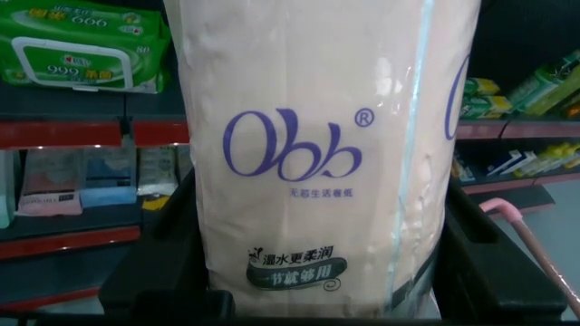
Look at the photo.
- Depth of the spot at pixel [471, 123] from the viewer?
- 27.6 inches
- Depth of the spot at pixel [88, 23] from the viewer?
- 14.2 inches
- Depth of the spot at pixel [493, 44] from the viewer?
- 38.8 inches
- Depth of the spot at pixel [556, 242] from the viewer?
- 74.4 inches
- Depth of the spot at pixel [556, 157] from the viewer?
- 46.9 inches
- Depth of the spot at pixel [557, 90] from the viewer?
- 29.5 inches
